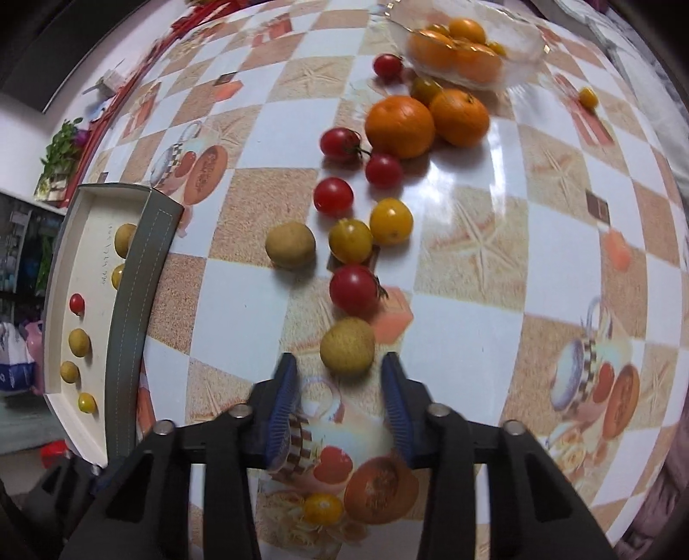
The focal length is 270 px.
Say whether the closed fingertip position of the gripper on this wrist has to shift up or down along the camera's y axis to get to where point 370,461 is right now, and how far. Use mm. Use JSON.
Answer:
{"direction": "down", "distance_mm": 54}

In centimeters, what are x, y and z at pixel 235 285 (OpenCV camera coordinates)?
(-6.1, -0.5, 15.0)

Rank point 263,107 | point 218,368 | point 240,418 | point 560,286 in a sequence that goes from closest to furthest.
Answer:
point 240,418
point 560,286
point 218,368
point 263,107

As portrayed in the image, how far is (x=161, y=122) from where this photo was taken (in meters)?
0.203

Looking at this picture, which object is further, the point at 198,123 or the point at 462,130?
the point at 198,123

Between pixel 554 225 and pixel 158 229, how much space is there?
258 mm

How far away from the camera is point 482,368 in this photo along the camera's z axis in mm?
116

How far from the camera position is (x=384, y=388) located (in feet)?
0.360

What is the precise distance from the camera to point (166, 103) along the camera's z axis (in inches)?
8.26

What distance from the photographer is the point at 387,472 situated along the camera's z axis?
0.119 m

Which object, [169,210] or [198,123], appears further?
[198,123]

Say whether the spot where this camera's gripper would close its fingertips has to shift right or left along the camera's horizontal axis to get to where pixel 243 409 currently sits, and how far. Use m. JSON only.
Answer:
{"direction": "left", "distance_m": 0.032}

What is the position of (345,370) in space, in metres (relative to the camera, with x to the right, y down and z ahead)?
(0.003, 0.033, 0.113)

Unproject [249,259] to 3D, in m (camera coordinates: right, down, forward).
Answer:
(-0.053, -0.021, 0.151)

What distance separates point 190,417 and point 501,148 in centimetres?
27.1

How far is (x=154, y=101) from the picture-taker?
0.219 metres

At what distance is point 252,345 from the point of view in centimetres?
14.4

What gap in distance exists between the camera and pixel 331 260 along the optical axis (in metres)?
0.140

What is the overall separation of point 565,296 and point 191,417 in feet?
0.811

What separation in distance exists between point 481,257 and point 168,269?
0.204 meters

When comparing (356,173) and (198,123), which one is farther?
(198,123)

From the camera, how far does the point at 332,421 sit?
0.129 meters

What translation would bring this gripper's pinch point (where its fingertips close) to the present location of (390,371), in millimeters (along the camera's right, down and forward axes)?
(20, -5, -25)

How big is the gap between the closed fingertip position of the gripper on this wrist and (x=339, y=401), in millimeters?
19

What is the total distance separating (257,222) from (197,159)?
3.86 inches

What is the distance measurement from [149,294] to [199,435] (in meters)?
0.139

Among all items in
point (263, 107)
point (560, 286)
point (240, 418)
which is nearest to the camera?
point (240, 418)
